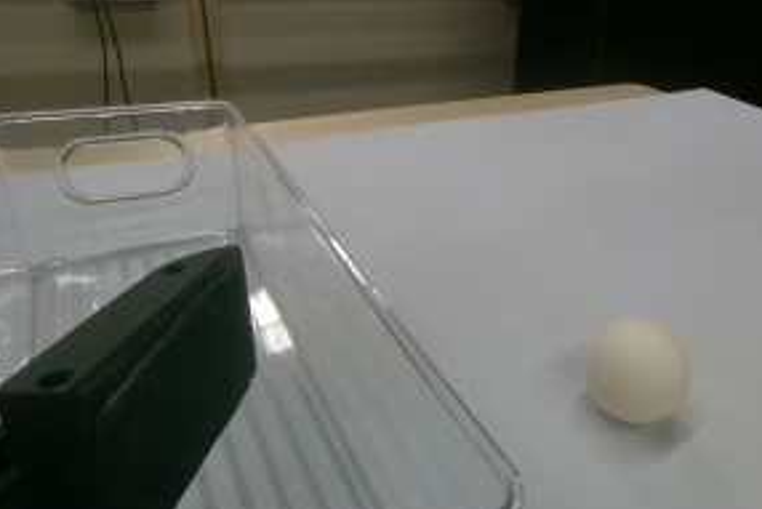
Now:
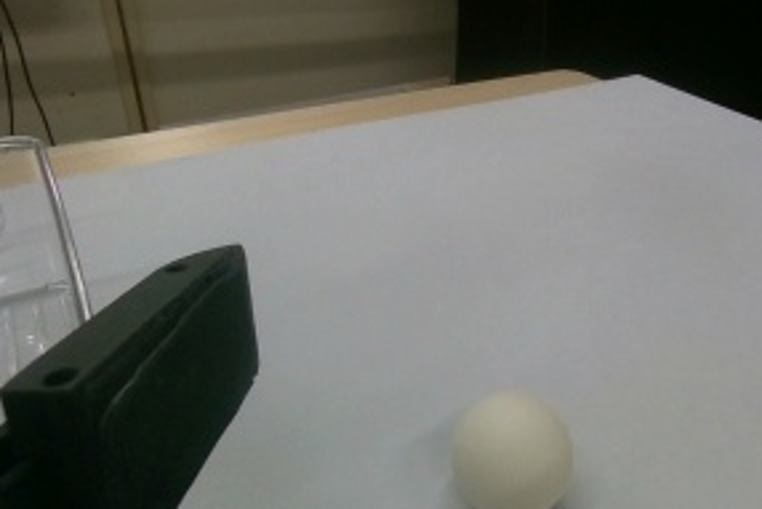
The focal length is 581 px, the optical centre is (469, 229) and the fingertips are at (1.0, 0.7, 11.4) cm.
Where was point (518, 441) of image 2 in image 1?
[648, 352]
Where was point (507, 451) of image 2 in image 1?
[639, 359]
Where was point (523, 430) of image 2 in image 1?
[652, 343]
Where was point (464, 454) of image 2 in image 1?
[601, 363]
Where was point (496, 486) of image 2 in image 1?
[627, 389]
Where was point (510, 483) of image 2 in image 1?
[641, 385]
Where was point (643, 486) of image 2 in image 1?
[744, 412]
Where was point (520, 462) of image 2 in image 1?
[651, 368]
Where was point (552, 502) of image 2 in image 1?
[671, 409]
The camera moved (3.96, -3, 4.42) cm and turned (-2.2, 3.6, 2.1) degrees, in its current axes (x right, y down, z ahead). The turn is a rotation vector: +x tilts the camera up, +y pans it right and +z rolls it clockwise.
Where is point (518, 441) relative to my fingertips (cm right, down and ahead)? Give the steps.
Match in image 1: (648, 352)
Lens distortion: small
With the camera's turn undone = (648, 352) rotated by (2.2, -3.6, -2.1) degrees = (611, 321)
Shift in y = 321 - 441 = -120 px
Pixels from centre = 321 - 229 = 92 px
Depth = (focal length * move down - pixels from centre * move ahead) / shift = (581 * (-3) - 92 * 4.42) / (-120) = (-1743 - 406.64) / (-120) = -2149.64 / (-120) = 17.9 cm
Right of the camera = (x - centre x) * depth / focal length = (518 - 469) * 17.9 / 581 = 1.5 cm
Down from the camera = (y - centre y) * depth / focal length = (441 - 229) * 17.9 / 581 = 6.5 cm
Offset = (right, down, depth) - fingertips = (1.5, 6.5, 17.9) - (1.0, 0.7, 11.4) = (0.5, 5.8, 6.5) cm
If I closed now, would that point be between the fingertips? no
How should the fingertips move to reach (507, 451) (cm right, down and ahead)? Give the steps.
Match in image 1: (639, 359)
Lens distortion: small
With the camera's turn undone = (639, 359) rotated by (2.2, -3.6, -2.1) degrees = (603, 328)
Shift in y = 328 - 451 = -123 px
Pixels from centre = 328 - 229 = 99 px
Depth = (focal length * move down - pixels from centre * move ahead) / shift = (581 * (-3) - 99 * 4.42) / (-123) = (-1743 - 437.58) / (-123) = -2180.58 / (-123) = 17.7 cm
Right of the camera = (x - centre x) * depth / focal length = (507 - 469) * 17.7 / 581 = 1.2 cm
Down from the camera = (y - centre y) * depth / focal length = (451 - 229) * 17.7 / 581 = 6.8 cm
Offset = (right, down, depth) - fingertips = (1.2, 6.8, 17.7) - (1.0, 0.7, 11.4) = (0.2, 6.1, 6.3) cm
If I closed now, would that point be between the fingertips? no
